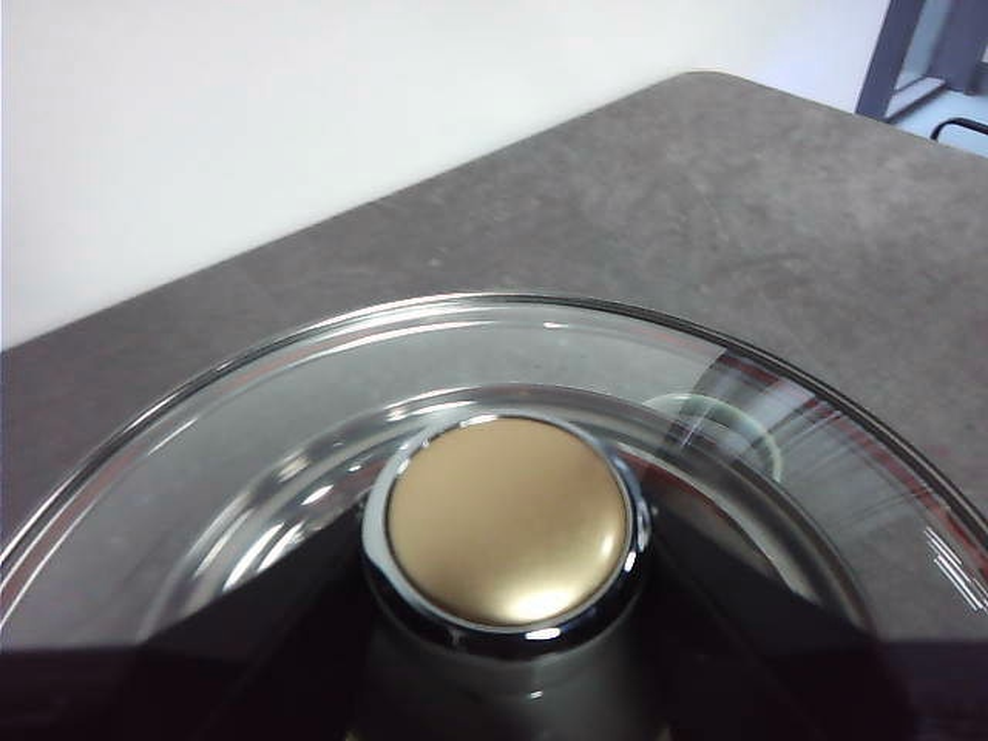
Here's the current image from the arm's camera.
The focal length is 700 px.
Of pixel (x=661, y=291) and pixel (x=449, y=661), pixel (x=449, y=661) is higher.
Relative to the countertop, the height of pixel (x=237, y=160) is 0.084 m.
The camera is 0.358 m above the countertop.
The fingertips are 0.249 m off the countertop.
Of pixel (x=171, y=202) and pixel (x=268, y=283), pixel (x=171, y=202) is higher.
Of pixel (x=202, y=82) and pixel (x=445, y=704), pixel (x=445, y=704) is higher.
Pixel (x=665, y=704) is 0.241 m above the countertop.
